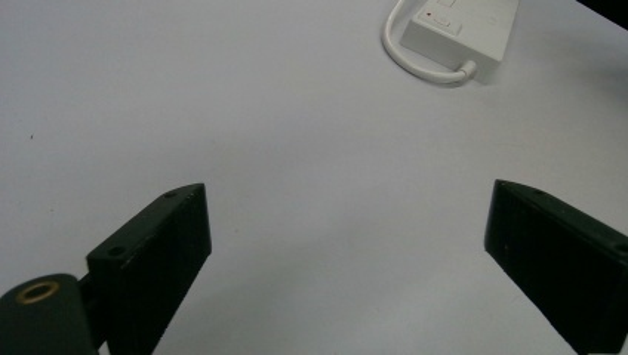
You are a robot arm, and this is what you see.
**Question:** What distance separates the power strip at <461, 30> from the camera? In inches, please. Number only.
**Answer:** 11.3

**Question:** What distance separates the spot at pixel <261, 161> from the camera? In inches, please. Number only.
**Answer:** 7.1

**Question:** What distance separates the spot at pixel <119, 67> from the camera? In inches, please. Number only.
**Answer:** 8.1

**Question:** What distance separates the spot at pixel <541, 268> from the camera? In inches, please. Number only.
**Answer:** 3.0

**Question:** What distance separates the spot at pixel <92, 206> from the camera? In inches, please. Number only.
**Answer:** 5.7

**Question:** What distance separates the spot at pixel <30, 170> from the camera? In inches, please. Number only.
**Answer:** 5.9

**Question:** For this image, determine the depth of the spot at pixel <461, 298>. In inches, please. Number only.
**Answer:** 6.1

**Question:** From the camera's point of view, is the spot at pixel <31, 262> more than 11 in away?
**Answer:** no

